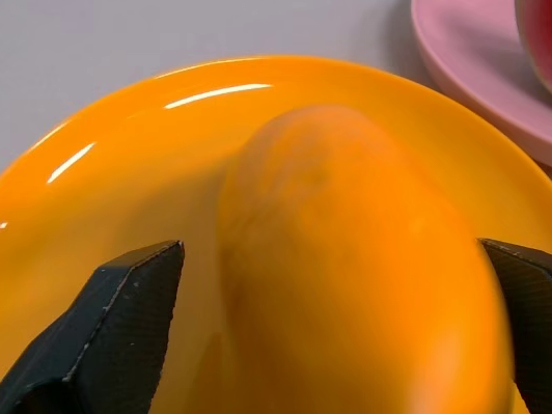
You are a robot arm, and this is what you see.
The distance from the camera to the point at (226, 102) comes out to 182 mm.
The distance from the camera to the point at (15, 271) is 139 mm.
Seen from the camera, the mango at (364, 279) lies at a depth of 66 mm.
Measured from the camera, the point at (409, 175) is 80 mm away.
